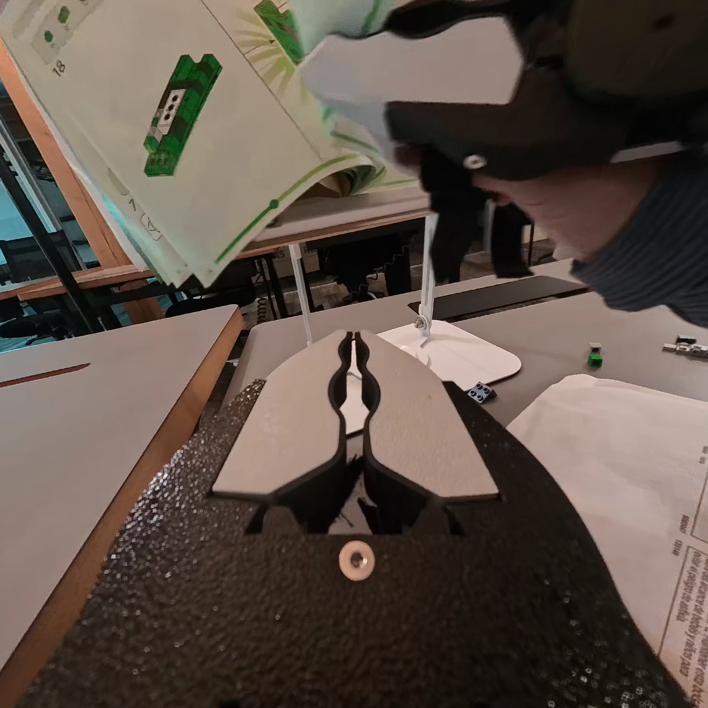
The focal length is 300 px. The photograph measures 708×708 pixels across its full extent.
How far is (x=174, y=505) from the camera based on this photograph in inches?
2.41

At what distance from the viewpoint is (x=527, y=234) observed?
3807 millimetres

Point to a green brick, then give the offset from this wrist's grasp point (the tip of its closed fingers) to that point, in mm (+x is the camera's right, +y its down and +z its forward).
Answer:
[594,358], offset (216, 13, 123)

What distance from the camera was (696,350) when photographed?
0.259m

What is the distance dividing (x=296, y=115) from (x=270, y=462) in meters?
0.180

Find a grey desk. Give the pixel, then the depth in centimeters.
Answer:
(574, 344), 30.9 centimeters

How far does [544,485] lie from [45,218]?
15.304 feet

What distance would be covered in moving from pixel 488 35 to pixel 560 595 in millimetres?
144

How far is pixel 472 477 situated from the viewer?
0.067m

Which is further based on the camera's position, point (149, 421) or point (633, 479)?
point (149, 421)

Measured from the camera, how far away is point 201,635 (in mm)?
42

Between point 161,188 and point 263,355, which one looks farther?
point 263,355

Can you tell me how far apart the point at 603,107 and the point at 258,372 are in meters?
0.353

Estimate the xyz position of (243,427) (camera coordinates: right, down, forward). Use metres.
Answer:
(-0.029, 0.020, 0.079)

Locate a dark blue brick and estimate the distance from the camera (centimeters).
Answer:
[481,392], 25.3 centimeters

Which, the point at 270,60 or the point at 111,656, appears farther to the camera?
the point at 270,60

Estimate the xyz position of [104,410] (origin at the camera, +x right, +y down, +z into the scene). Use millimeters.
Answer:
(-207, 47, 246)

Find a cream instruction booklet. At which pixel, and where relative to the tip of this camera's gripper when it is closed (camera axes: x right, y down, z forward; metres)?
(229,126), offset (-0.068, -0.115, 0.018)

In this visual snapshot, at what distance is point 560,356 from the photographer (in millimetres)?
295

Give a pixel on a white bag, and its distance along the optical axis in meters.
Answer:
(613, 460), 0.157 meters

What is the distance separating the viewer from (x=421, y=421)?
81mm

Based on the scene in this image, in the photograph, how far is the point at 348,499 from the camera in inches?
7.39
